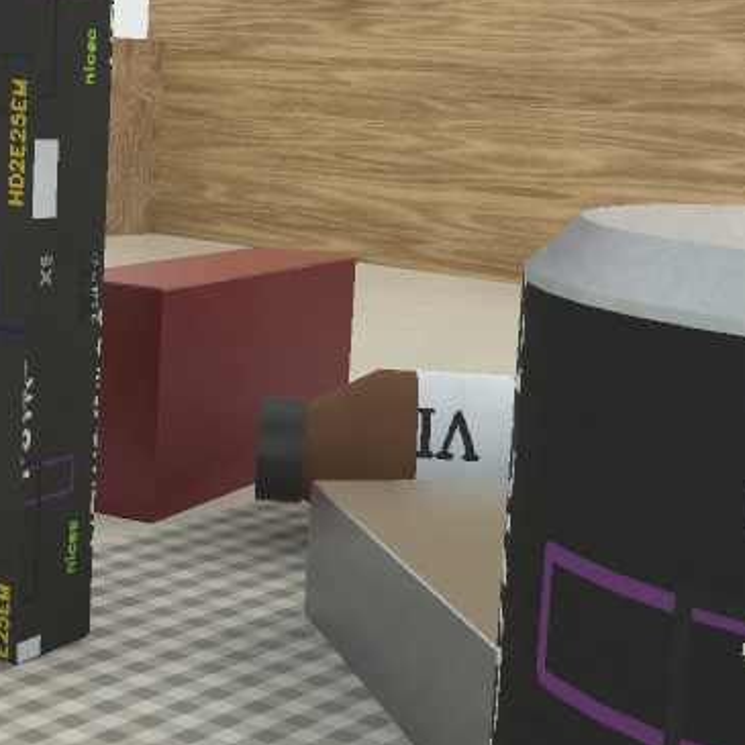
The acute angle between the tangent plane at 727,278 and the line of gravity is 45 degrees.
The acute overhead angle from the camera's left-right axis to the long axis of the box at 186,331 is 66 degrees.
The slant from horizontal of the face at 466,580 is 0 degrees.
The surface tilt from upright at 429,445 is 21 degrees.
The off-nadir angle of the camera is 80 degrees.
